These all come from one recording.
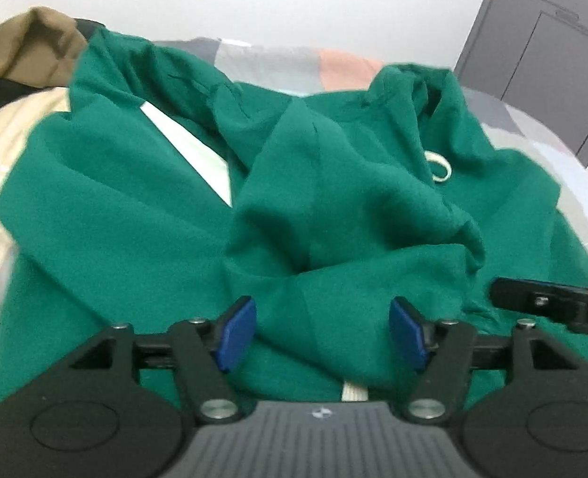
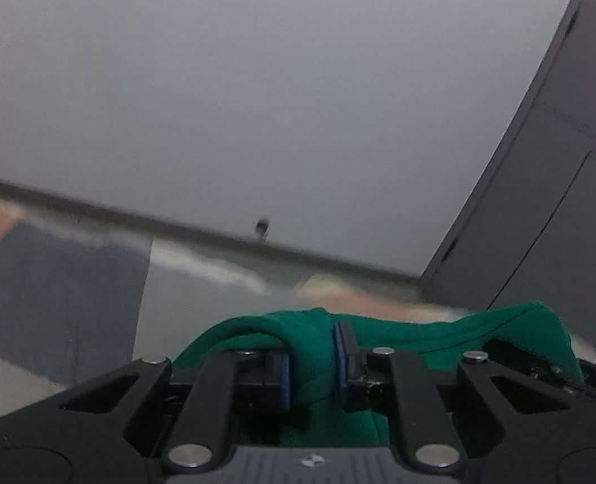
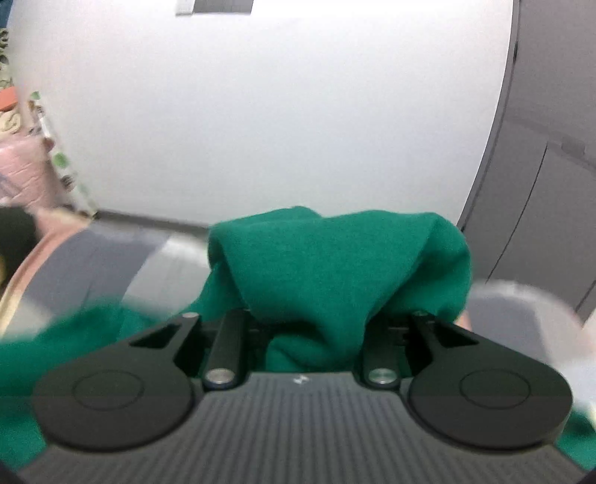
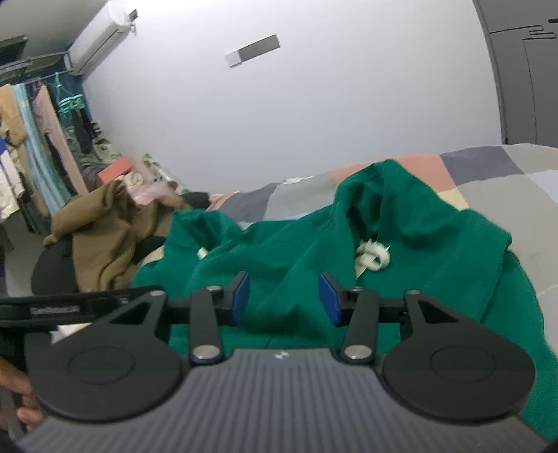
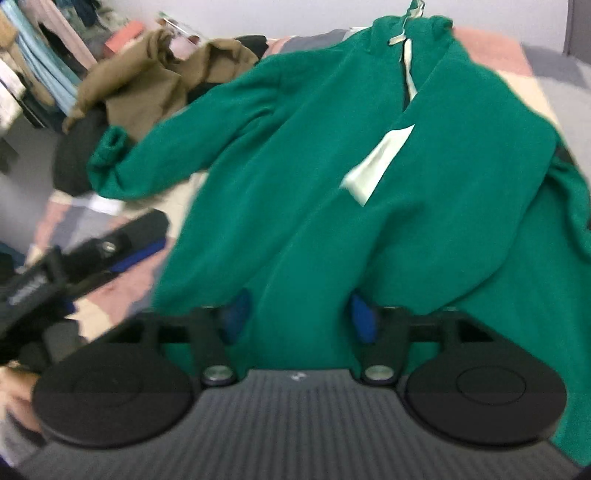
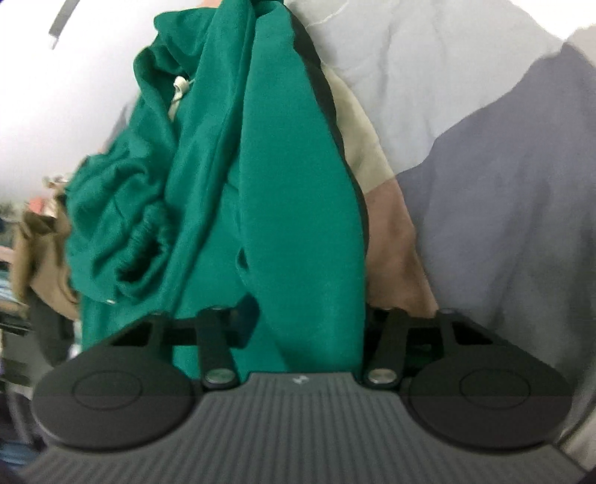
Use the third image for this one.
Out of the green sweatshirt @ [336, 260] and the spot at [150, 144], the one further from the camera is the spot at [150, 144].
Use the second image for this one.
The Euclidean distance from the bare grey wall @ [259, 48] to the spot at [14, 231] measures 0.957 m.
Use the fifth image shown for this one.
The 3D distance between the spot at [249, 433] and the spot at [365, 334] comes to 0.068 m.
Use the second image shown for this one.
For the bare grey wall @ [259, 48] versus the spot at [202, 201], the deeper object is the spot at [202, 201].
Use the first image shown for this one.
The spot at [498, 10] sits 1.231 m from the camera.
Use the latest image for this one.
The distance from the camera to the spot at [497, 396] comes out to 0.042 m.
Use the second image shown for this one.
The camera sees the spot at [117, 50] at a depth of 1.052 m.
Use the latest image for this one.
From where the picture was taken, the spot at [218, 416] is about 0.045 m away.
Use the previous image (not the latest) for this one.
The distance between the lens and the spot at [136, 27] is 1.286 m.
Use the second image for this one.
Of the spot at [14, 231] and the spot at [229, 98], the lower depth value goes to the spot at [14, 231].
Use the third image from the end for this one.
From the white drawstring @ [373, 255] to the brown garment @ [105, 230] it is 0.593 m.
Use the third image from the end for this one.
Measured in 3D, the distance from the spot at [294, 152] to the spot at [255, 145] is 0.256 m.
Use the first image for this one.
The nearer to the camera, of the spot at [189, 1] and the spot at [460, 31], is the spot at [189, 1].
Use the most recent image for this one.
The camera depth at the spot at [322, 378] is 0.058 m.
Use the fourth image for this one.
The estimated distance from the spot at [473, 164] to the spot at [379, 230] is 0.288 m.
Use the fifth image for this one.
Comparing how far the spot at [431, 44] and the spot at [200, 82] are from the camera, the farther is the spot at [200, 82].
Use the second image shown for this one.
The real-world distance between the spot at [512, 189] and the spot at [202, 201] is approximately 1.118 m.
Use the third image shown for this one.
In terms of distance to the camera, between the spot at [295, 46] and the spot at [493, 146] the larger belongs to the spot at [493, 146].
